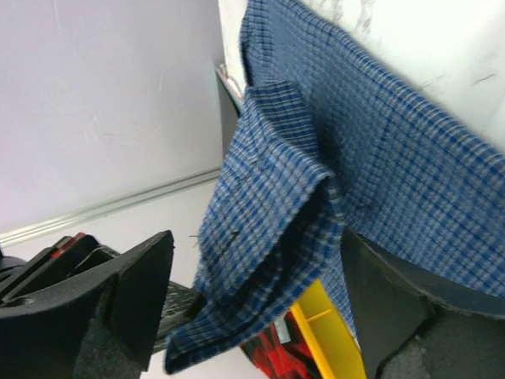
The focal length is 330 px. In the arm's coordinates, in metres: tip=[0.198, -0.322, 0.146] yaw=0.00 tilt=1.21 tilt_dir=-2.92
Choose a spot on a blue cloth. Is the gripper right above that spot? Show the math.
Blue cloth: pixel (424, 188)
Where the gripper would land: (471, 156)
Error right in the image ≈ -0.005 m
Error up in the image ≈ -0.038 m
Image right, in the arm's axes = (cos(yaw), sin(yaw)) = (cos(0.00), sin(0.00)) = (1.000, 0.000)
Image up, in the arm's axes = (-sin(yaw), cos(yaw)) = (0.000, 1.000)
Move = error right × image right + error up × image up = -0.005 × (1.000, 0.000) + (-0.038) × (0.000, 1.000) = (-0.005, -0.038) m
Goal = tip + move = (0.198, -0.322) + (-0.005, -0.038) = (0.193, -0.360) m
Distance to move = √((-0.005)² + (-0.038)²) = 0.038 m
Lined up (within 0.02 m)? 0.038 ≥ 0.02, so no
